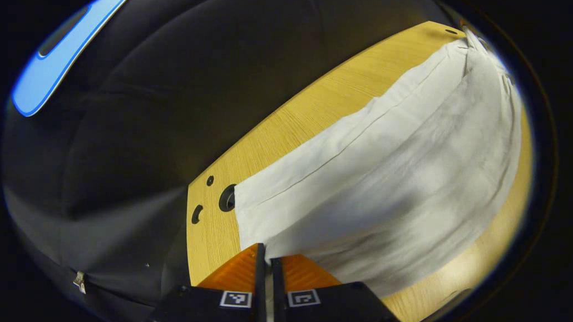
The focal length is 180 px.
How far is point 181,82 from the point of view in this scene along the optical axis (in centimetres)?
18.3

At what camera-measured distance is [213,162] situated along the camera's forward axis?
345mm

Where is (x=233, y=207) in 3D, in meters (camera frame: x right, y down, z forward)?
(-0.075, 0.075, 0.238)

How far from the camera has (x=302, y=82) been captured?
0.283 meters

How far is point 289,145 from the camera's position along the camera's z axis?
0.248m

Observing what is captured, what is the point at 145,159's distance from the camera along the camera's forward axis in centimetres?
24.3

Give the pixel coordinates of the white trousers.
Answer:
(383, 182)

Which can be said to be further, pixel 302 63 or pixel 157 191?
pixel 157 191

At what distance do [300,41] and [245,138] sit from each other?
0.218 meters

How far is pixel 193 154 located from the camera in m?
0.298

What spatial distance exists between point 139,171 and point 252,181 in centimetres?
22.9

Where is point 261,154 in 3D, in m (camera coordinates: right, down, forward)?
(-0.039, -0.011, 0.270)

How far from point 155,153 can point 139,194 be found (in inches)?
5.68

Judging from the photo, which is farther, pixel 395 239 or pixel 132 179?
pixel 132 179

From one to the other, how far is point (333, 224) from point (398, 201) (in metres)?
0.060

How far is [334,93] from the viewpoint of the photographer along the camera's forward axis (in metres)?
0.258

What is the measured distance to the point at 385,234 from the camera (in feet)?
0.384

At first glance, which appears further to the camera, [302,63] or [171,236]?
[171,236]
